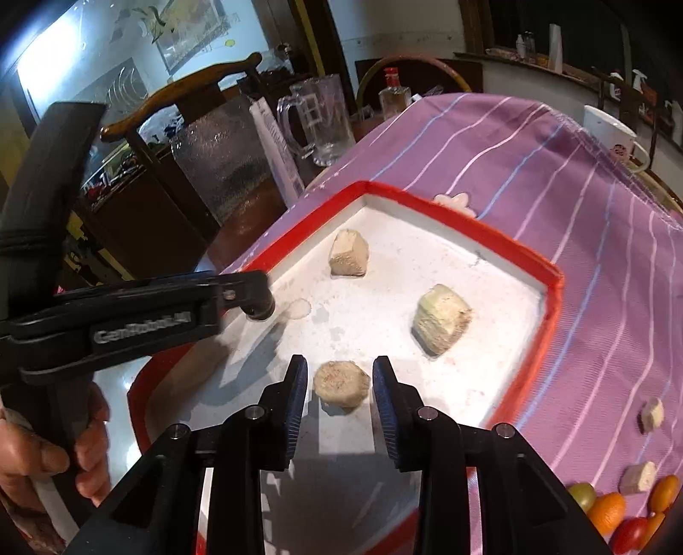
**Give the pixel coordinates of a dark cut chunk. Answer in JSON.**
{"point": null}

**how about the pale chunk seen at x=341, y=387, is it farther than 2 in from the camera
Answer in JSON.**
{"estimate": true}

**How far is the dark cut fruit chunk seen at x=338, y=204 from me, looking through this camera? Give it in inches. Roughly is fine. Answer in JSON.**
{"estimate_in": null}

